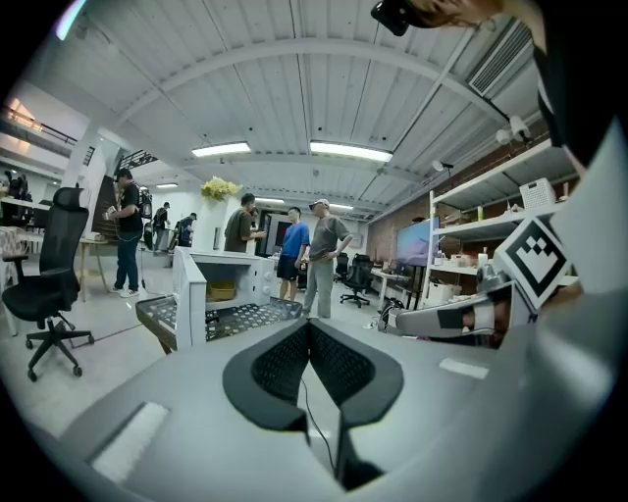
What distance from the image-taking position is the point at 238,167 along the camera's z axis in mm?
3239

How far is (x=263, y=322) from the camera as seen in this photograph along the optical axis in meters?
0.567

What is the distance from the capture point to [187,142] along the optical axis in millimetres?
2136

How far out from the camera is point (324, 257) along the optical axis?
1.731 metres

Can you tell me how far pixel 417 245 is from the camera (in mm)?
2104

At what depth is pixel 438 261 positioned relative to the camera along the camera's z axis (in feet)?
4.616

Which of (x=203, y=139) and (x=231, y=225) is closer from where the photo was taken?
(x=231, y=225)

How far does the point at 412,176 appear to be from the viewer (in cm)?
249.8

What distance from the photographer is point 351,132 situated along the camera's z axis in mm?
1902

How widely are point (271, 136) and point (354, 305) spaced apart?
358.6cm

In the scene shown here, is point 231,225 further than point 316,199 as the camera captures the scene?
No

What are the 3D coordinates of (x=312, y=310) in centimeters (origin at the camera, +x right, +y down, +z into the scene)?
(3.7, 98.3, 224.1)

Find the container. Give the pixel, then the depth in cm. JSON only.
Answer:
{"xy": [222, 290], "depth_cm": 58.4}

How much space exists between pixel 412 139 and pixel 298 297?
3485 mm

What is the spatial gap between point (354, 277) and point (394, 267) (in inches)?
35.70

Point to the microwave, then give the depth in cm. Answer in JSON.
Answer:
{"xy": [235, 274], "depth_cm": 74.4}

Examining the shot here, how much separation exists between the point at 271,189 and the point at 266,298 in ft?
14.860

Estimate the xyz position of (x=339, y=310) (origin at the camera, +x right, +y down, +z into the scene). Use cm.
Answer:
(51.5, 111.0, 250.6)

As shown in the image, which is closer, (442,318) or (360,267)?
(442,318)
